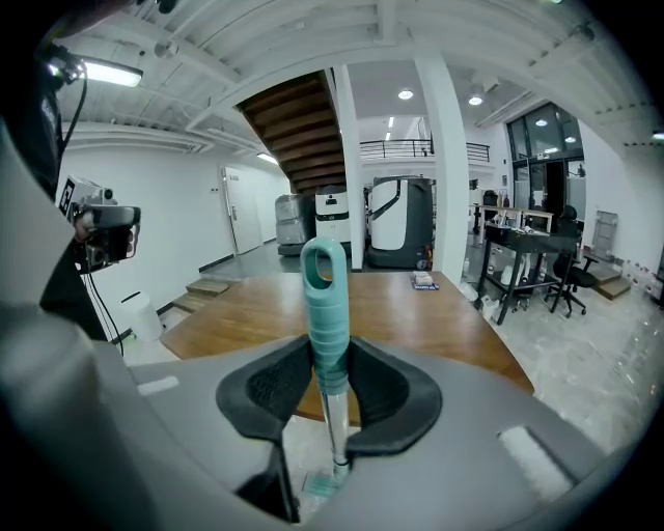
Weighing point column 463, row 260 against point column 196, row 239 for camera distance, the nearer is point column 463, row 260.
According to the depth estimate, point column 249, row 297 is 0.60m from the camera.
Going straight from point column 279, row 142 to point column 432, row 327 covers 3.05m.
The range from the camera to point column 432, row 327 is 0.35m.
